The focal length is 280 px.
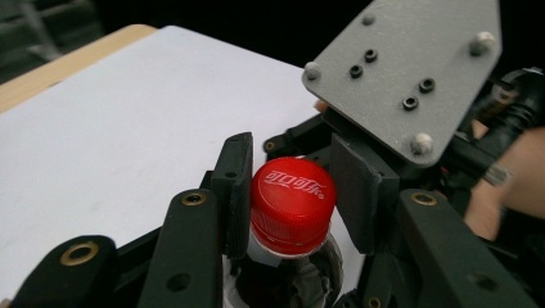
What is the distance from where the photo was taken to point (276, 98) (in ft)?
1.492

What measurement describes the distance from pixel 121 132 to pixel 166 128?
0.058 meters

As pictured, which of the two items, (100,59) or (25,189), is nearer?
(25,189)

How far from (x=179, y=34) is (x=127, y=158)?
12.63 inches

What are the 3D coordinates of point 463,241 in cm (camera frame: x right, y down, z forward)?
(4.0, 1.9, 5.9)

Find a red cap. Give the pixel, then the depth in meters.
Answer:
[292,203], 0.090 meters

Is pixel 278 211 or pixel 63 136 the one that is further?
pixel 63 136

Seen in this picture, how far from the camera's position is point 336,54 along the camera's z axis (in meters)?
0.122

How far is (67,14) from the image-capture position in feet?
5.902

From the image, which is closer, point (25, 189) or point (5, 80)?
point (25, 189)

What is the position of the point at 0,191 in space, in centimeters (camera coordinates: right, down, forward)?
(-29.5, 4.1, 30.1)

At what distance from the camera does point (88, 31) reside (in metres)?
1.692

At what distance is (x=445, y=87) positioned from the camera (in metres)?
0.108

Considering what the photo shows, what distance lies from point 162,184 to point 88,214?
0.263ft

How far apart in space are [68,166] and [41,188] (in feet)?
0.115

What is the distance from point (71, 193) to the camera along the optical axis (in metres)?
0.308

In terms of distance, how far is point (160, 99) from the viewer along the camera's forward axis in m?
0.423

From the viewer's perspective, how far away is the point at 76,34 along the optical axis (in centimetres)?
166.5
